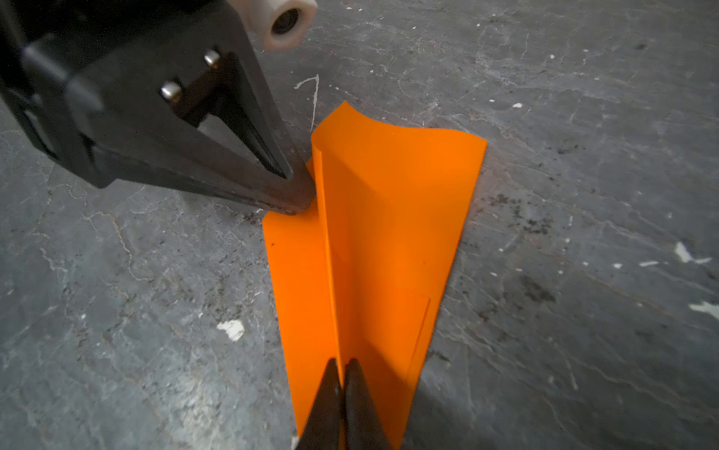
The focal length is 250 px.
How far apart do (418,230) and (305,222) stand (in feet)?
0.197

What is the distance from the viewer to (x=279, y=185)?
0.108m

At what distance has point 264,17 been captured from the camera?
136mm

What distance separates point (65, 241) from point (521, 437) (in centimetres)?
24.3

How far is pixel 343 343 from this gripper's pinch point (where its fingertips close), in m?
0.010

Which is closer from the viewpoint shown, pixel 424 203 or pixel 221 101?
pixel 221 101

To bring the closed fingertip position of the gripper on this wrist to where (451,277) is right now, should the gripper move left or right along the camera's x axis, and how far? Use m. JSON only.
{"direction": "right", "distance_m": 0.051}

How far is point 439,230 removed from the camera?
0.127 m

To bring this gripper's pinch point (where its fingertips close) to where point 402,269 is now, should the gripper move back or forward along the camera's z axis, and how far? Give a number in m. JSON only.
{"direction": "forward", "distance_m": 0.024}

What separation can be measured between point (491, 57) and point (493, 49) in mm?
14

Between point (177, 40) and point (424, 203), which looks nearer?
point (177, 40)

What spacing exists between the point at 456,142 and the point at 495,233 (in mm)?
60

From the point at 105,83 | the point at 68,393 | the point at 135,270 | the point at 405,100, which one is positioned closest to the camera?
the point at 105,83

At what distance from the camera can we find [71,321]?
12.3 centimetres

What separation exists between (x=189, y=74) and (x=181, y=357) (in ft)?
0.348

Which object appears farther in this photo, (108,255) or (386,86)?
(386,86)

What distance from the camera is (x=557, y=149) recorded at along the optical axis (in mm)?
149

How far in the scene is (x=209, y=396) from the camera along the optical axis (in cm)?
10.2

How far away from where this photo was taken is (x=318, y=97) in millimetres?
199

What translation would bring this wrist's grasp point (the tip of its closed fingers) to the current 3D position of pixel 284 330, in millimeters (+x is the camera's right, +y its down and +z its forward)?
(-25, -7, 17)

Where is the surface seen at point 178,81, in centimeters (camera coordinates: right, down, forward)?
(-5.3, -4.3, 8.1)

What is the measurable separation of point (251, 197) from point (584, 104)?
0.218 metres

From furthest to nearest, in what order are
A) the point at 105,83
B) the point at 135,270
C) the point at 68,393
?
the point at 135,270 > the point at 68,393 > the point at 105,83

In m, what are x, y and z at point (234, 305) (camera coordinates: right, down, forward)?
(-0.052, 0.035, 0.120)

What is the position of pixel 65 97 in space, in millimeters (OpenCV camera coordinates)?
(-69, -30, 62)

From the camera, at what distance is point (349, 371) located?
0.272 ft

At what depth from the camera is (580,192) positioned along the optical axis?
0.438ft
